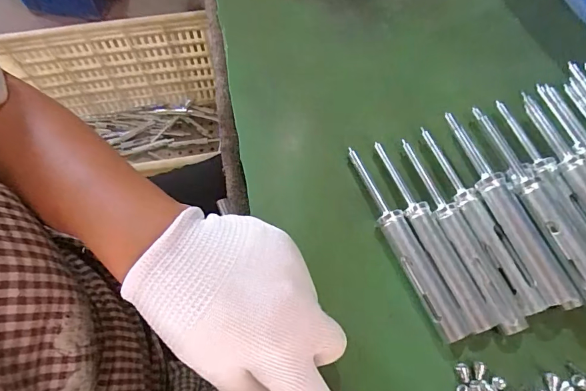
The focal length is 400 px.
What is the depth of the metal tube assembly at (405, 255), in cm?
27.5
